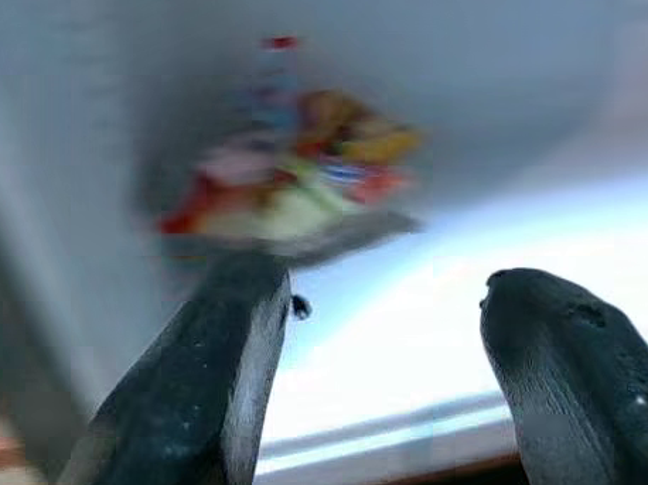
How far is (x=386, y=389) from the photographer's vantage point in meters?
0.21

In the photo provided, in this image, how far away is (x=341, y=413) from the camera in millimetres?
202

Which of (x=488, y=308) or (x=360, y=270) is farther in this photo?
(x=360, y=270)

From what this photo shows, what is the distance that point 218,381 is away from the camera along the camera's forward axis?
6.4 centimetres

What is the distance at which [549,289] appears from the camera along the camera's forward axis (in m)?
0.08

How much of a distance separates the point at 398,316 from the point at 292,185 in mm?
75

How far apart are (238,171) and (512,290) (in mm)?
191

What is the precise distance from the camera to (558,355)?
7.2cm

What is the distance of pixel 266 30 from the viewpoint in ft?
0.98

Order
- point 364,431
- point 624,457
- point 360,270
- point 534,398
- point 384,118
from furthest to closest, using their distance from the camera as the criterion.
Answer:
point 384,118 → point 360,270 → point 364,431 → point 534,398 → point 624,457

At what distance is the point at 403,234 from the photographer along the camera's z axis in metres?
0.27

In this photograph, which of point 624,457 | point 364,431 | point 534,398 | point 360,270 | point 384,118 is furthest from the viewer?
point 384,118

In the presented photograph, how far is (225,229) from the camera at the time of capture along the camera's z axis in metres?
0.26

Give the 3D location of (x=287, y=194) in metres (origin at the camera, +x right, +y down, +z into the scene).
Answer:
(-0.016, -0.022, 0.255)

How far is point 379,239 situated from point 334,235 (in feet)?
0.08

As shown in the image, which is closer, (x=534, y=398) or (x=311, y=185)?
(x=534, y=398)

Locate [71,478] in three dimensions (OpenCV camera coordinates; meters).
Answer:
(-0.025, 0.023, 0.058)

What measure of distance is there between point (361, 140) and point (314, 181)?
4.6 centimetres

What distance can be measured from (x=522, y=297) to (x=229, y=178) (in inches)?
7.67

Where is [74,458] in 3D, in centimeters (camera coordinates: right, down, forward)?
(-2.5, 2.2, 6.0)

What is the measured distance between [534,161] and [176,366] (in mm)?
303

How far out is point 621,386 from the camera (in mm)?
63
